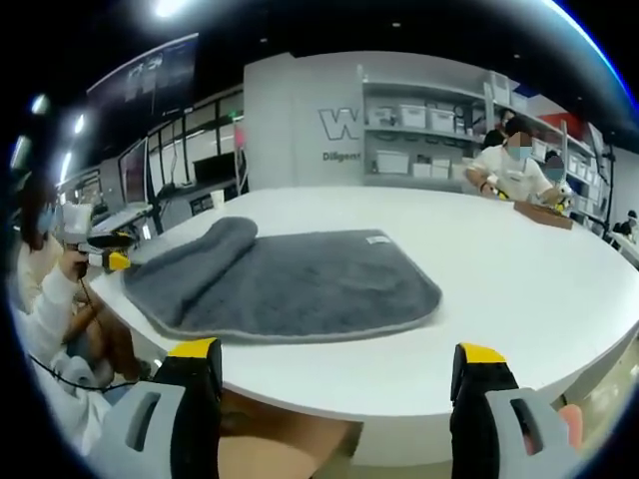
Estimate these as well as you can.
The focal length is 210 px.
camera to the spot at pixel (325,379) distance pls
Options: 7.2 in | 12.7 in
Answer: 7.2 in
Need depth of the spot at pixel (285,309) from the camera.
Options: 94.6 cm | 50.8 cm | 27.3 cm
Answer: 27.3 cm
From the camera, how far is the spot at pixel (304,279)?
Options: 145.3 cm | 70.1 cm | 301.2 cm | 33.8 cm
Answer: 33.8 cm
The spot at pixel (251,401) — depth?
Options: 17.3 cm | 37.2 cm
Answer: 17.3 cm
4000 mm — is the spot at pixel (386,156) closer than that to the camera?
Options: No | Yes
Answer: Yes
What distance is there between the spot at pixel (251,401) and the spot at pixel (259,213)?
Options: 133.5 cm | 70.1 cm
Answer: 70.1 cm
